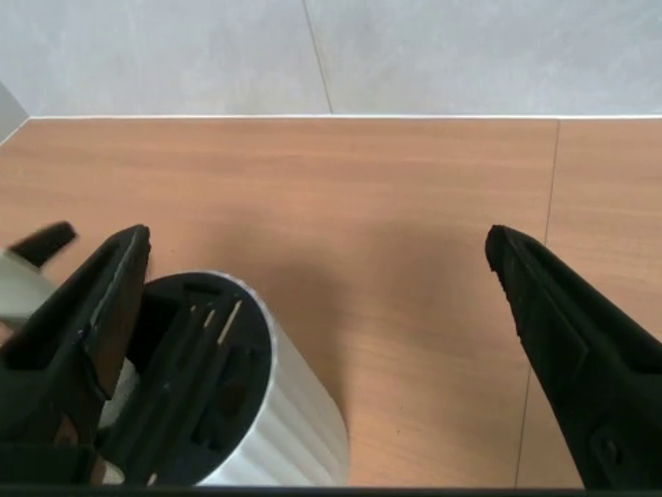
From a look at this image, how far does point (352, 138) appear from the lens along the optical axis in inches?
26.73

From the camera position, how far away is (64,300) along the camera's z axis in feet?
0.27

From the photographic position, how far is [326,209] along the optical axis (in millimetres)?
593

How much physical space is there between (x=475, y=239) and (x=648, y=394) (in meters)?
0.45

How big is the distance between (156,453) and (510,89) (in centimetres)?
58.7

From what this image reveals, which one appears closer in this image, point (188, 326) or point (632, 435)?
point (632, 435)

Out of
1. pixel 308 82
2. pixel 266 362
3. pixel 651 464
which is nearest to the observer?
pixel 651 464

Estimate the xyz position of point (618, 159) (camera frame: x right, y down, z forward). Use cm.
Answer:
(32.5, -10.2, 55.0)

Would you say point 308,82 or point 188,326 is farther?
point 308,82

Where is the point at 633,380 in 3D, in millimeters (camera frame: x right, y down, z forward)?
(49, 22, 80)

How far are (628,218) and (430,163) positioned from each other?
22.2 cm

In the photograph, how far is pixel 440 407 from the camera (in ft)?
1.33

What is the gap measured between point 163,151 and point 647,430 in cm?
81.1

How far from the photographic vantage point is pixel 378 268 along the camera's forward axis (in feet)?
1.68

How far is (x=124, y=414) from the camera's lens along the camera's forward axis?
0.24 m

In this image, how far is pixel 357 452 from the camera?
0.39 meters

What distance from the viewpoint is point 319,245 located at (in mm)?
555

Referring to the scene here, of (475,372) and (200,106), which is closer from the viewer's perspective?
(475,372)

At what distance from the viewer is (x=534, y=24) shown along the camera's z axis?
53.8 centimetres

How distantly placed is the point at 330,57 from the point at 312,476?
21.89 inches

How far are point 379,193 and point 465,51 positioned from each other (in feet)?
0.68

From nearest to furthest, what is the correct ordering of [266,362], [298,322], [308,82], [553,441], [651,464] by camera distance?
1. [651,464]
2. [266,362]
3. [553,441]
4. [298,322]
5. [308,82]

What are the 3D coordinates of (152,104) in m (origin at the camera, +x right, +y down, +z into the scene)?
(-0.348, -0.280, 0.845)
